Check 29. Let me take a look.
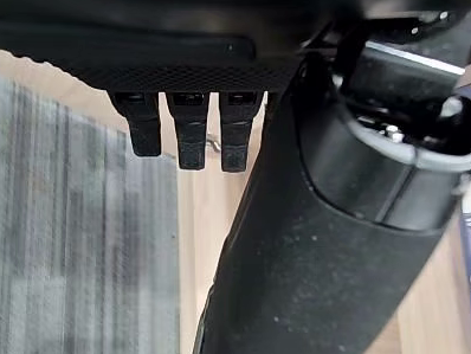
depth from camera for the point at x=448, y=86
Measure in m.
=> 0.058
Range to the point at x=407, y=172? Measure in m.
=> 0.056
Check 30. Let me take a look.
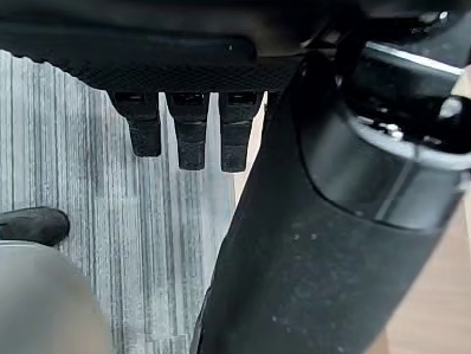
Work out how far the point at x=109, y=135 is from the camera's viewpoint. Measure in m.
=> 0.635
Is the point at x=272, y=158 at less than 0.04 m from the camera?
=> No
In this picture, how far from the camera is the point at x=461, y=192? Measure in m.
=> 0.058
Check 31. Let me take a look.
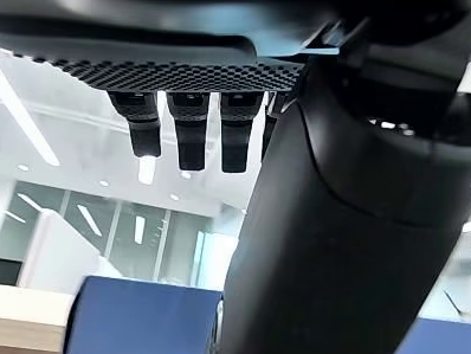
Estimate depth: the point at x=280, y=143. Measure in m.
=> 0.070
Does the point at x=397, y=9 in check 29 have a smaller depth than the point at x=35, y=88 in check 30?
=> Yes
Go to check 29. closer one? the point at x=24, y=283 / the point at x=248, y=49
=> point at x=248, y=49
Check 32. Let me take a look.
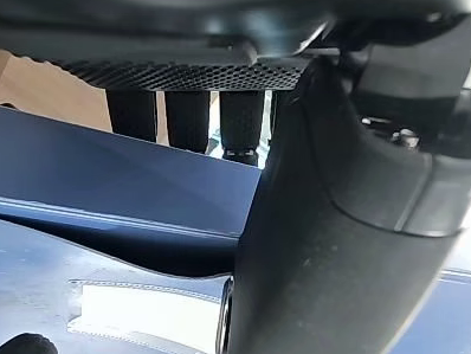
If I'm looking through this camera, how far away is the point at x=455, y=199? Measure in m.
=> 0.061
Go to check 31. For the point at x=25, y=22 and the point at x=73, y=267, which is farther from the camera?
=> point at x=73, y=267
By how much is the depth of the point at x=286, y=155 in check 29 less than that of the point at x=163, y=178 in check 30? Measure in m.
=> 0.621
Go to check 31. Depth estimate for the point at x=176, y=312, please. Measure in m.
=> 0.189
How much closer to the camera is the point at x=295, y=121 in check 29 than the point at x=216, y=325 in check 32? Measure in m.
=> 0.070
